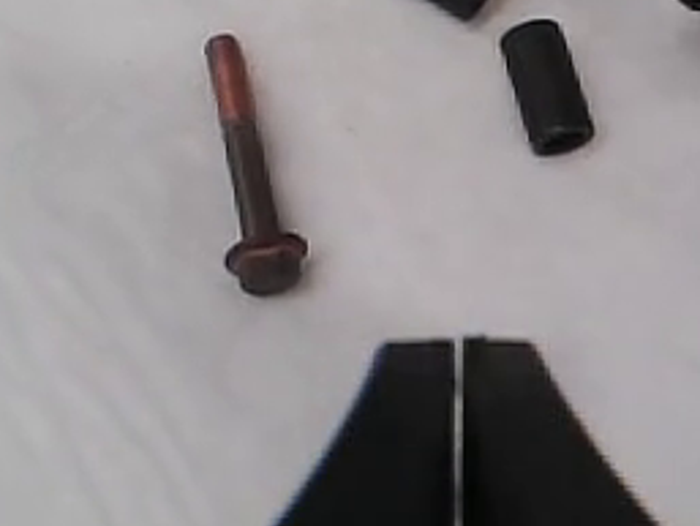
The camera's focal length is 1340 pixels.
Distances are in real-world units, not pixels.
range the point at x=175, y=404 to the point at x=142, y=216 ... 5 cm.
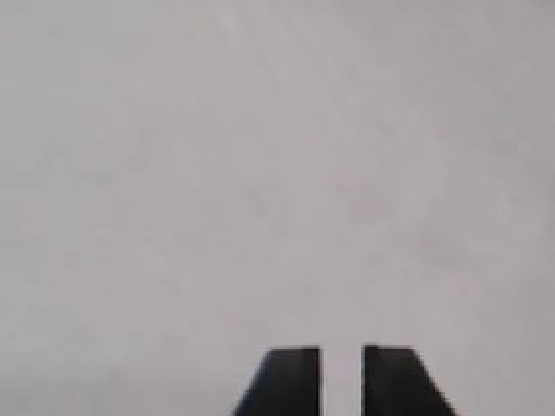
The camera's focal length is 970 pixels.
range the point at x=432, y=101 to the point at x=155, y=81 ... 7 cm.
